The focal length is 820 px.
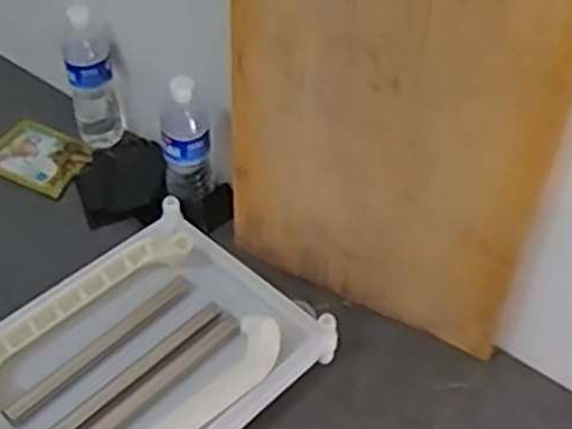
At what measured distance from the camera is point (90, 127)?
120.4cm

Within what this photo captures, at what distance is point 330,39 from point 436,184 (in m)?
0.185

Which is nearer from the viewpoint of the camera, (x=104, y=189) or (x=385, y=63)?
(x=385, y=63)

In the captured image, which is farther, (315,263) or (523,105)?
(315,263)

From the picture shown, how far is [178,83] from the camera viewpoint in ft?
3.153

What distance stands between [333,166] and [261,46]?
6.05 inches

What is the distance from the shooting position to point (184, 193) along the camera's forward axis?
1069 mm

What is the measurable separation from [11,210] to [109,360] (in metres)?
0.332

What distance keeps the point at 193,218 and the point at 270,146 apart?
197mm

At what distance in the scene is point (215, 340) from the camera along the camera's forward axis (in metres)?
0.945

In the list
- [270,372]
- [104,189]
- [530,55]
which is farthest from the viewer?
[104,189]

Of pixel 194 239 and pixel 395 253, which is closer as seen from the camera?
pixel 395 253

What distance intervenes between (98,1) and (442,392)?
106.9 centimetres

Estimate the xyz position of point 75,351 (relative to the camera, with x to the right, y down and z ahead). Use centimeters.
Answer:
(-23.0, 15.0, 93.2)

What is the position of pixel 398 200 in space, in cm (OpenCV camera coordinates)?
(12.2, -1.5, 88.6)

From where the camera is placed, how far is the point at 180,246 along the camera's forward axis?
102.2cm

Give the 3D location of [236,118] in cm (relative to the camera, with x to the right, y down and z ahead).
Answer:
(-5.4, -10.9, 93.5)

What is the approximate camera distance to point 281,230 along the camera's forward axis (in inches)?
39.66

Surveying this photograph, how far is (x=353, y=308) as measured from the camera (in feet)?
3.330

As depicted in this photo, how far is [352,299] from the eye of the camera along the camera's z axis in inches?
40.13

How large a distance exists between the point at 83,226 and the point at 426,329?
49.0 cm

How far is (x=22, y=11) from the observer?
156.3 cm

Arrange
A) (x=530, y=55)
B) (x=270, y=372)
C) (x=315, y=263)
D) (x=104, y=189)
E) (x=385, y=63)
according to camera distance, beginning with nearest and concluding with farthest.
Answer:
(x=530, y=55), (x=385, y=63), (x=270, y=372), (x=315, y=263), (x=104, y=189)
